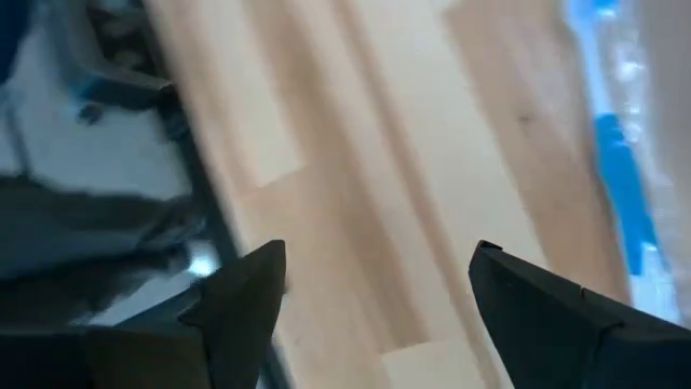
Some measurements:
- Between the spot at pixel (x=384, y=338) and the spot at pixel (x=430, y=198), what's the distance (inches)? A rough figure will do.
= 3
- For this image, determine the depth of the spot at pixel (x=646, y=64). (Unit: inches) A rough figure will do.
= 5
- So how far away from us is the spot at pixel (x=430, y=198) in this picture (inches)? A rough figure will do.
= 6
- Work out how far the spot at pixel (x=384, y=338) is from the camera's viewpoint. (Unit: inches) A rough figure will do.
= 7
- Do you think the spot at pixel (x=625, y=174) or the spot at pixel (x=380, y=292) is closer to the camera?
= spot at pixel (x=625, y=174)
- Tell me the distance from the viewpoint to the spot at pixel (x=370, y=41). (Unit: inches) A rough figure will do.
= 7
